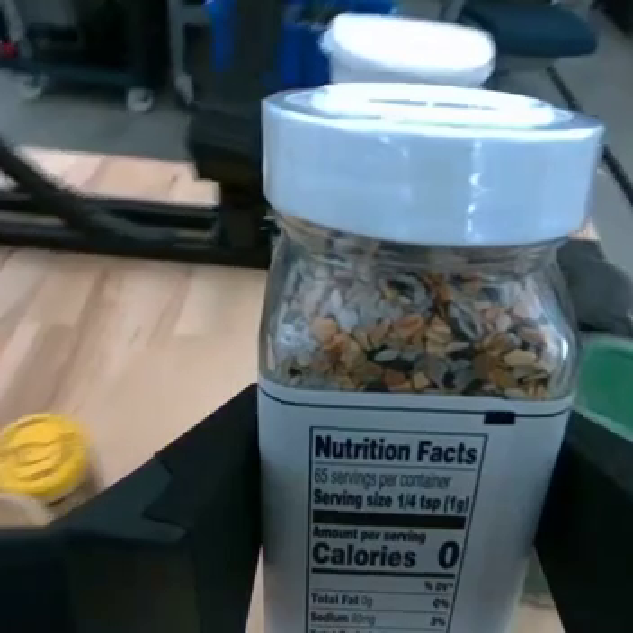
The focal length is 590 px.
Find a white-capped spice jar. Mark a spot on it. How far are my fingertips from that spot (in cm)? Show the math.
Where the fingertips would meet: pixel (398, 413), depth ≈ 10.9 cm
White-capped spice jar: pixel (421, 346), depth ≈ 7.1 cm
Forward = object depth − fingertip depth = 7.1 − 10.9 = -3.8 cm
Right of the fingertips ≈ -0.1 cm
Down from the fingertips ≈ -1.5 cm
Total distance = √(forward² + right² + down²) = √((-3.8)² + (-0.1)² + (-1.5)²) = 4.1 cm
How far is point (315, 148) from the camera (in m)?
0.065
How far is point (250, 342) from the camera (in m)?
0.513
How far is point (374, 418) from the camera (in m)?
0.074
